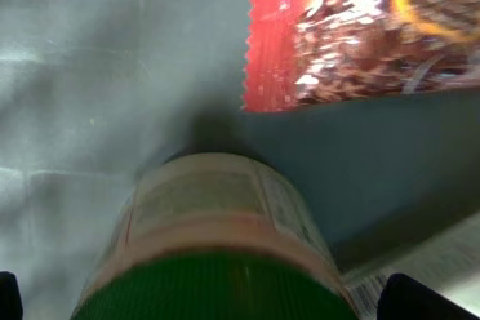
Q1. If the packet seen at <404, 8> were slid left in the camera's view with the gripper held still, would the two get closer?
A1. yes

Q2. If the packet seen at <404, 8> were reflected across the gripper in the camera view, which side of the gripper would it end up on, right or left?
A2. left

